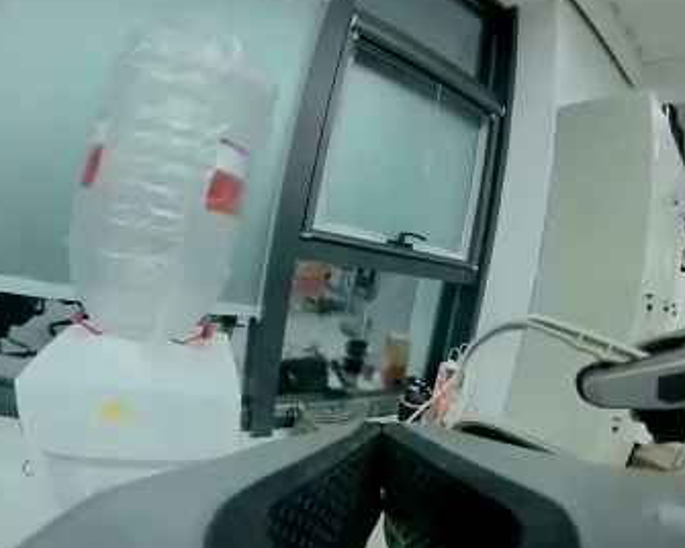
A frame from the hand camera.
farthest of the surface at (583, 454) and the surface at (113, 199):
The surface at (583, 454)
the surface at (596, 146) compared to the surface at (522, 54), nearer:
The surface at (596, 146)
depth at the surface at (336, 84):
98.3 cm
